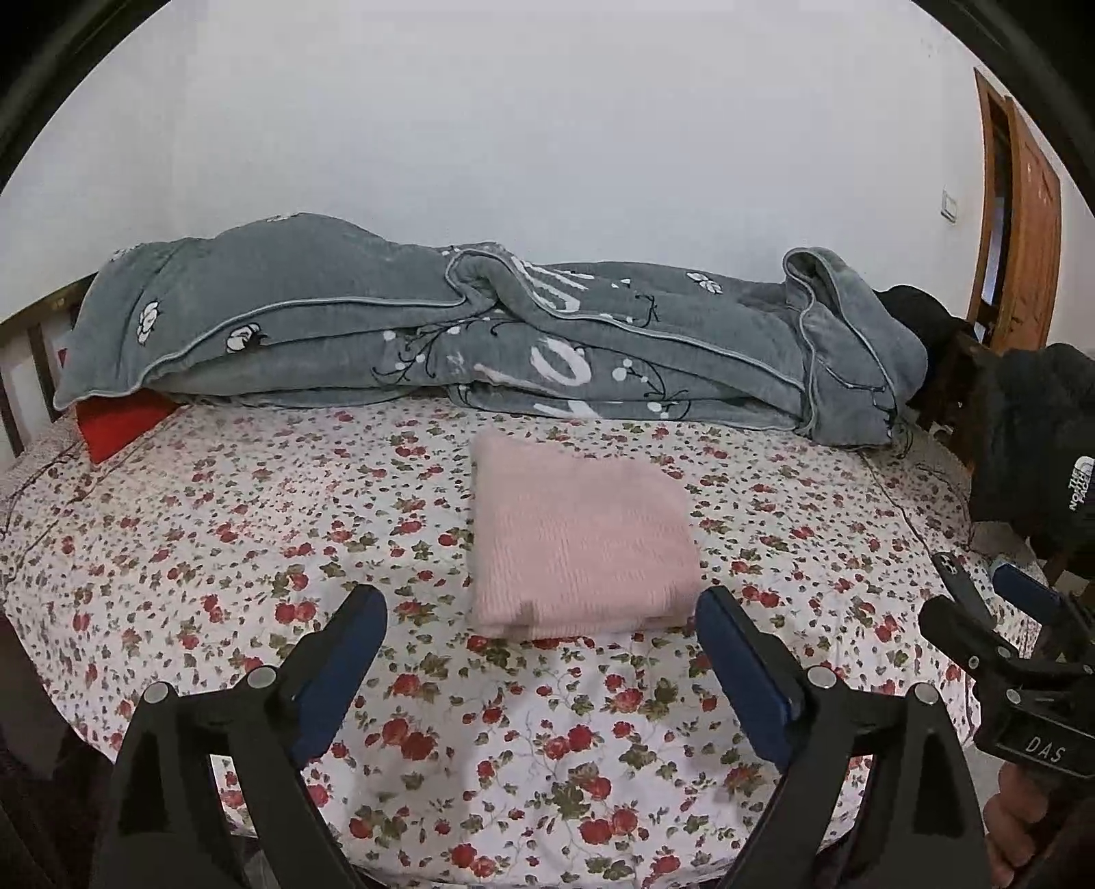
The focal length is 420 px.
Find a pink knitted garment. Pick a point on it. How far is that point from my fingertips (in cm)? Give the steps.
Where the fingertips would meet: at (540, 584), depth ≈ 13.1 cm
Pink knitted garment: at (579, 537), depth ≈ 34.1 cm
Forward = object depth - fingertip depth = 34.1 - 13.1 = 21.0 cm
Right of the fingertips ≈ 3.1 cm
Down from the fingertips ≈ 1.7 cm
Distance = √(forward² + right² + down²) = √(21.0² + 3.1² + 1.7²) = 21.3 cm
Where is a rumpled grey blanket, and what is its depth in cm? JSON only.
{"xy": [480, 341], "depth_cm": 59.2}
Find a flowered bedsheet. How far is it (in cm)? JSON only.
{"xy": [274, 534], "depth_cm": 38.4}
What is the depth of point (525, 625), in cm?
29.5
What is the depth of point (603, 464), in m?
0.47
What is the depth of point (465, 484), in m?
0.49
